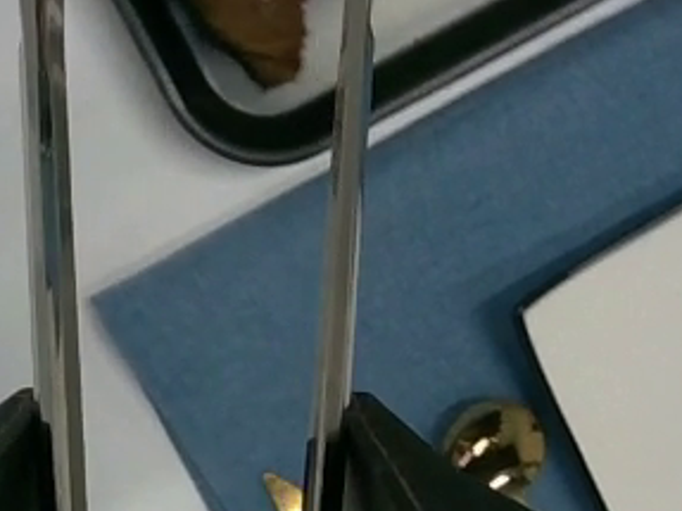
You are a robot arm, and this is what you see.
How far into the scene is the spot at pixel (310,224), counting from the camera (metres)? 0.340 m
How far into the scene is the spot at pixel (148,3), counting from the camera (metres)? 0.309 m
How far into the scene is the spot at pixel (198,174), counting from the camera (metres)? 0.334 m
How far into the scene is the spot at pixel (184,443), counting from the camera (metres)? 0.346 m
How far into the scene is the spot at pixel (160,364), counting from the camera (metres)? 0.339 m
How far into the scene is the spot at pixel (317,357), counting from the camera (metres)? 0.346 m
